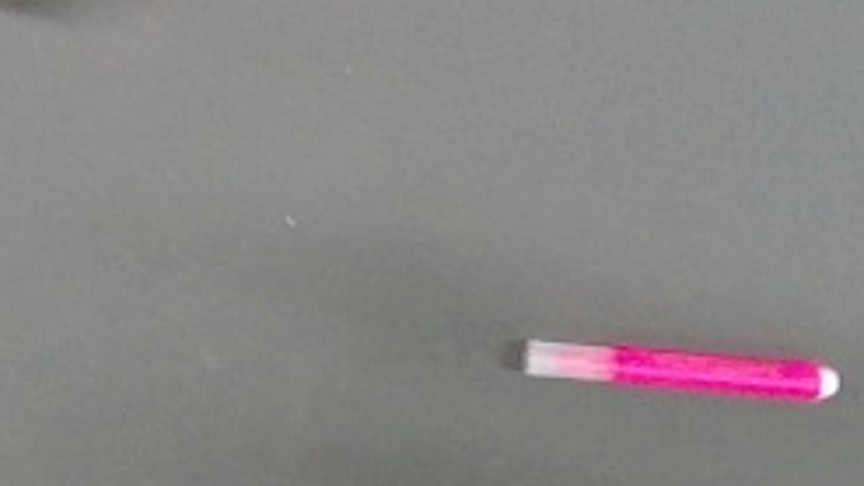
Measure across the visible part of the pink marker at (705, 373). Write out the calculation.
Physical span: about 13.7 cm
Edge pixels: (522, 360), (836, 383)
Span in the image = sqrt((836 - 522)^2 + (383 - 360)^2) = 315 px
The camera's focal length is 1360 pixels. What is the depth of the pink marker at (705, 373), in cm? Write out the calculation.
Depth = focal length * physical span / span in the image = 1360 * 13.7 / 315 = 59.1 cm
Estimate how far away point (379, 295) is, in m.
0.582
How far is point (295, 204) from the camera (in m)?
0.571
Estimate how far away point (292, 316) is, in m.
0.585
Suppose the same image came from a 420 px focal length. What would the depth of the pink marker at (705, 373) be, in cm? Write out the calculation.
Depth = focal length * physical span / span in the image = 420 * 13.7 / 315 = 18.3 cm
